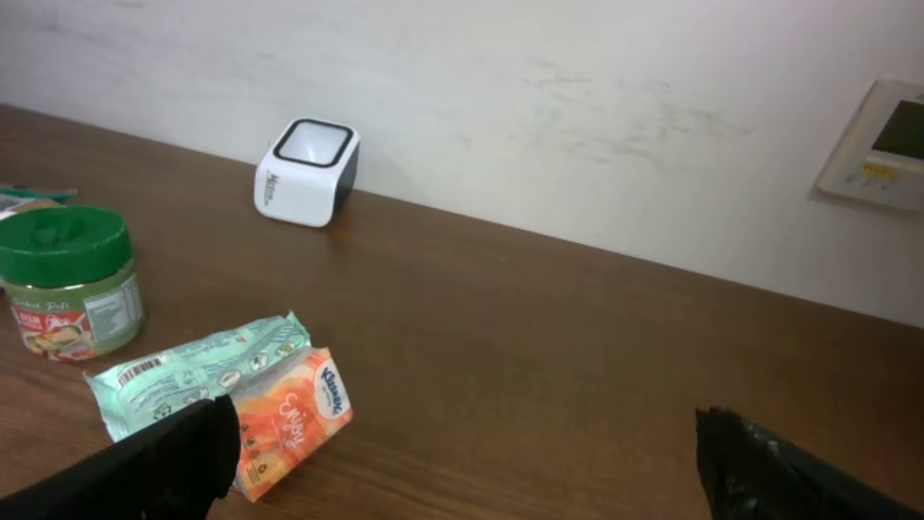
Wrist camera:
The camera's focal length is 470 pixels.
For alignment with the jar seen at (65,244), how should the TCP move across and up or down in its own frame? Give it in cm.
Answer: left 23.5 / down 3.6
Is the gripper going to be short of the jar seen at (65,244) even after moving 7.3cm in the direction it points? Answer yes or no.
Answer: yes
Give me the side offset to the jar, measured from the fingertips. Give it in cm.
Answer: left 23.5
